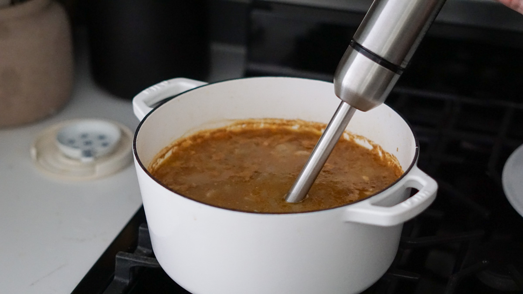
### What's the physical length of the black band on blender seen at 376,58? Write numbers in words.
fifty-one millimetres

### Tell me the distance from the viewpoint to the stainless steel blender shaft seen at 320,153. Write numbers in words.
seven hundred thirty-five millimetres

